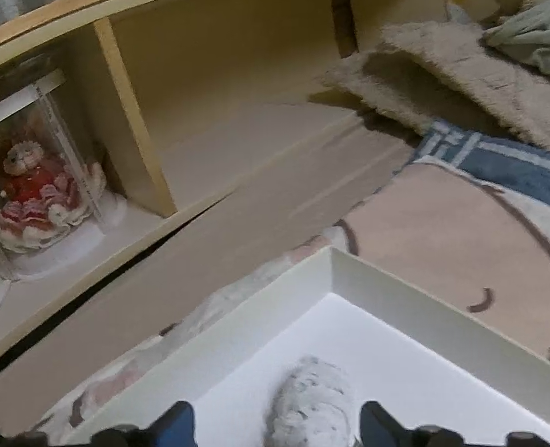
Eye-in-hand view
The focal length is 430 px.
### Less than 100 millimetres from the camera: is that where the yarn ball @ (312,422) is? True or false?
False

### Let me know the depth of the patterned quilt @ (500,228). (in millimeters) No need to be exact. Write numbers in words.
Four hundred one millimetres

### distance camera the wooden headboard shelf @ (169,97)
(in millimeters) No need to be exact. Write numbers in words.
Seven hundred seventeen millimetres

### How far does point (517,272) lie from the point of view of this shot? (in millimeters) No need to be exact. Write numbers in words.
Three hundred fifty-eight millimetres

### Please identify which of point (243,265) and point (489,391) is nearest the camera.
Point (489,391)

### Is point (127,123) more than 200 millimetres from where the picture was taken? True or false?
True

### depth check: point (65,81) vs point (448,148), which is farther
Point (448,148)

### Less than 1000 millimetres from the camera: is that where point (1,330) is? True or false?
True

